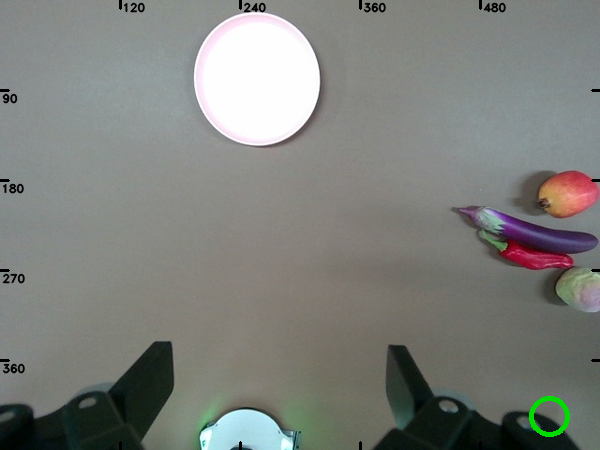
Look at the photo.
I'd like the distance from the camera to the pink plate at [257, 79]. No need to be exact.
About 23 in.
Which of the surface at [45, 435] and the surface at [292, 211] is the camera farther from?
The surface at [292, 211] is more distant.
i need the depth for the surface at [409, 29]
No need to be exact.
It's 23 in away.
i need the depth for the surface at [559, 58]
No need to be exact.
About 23 in.
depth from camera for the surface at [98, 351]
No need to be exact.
The depth is 27 in.
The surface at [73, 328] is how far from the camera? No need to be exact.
27 in from the camera.
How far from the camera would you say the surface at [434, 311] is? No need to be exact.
Depth: 27 in.
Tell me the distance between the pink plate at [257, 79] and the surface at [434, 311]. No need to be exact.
About 20 in.
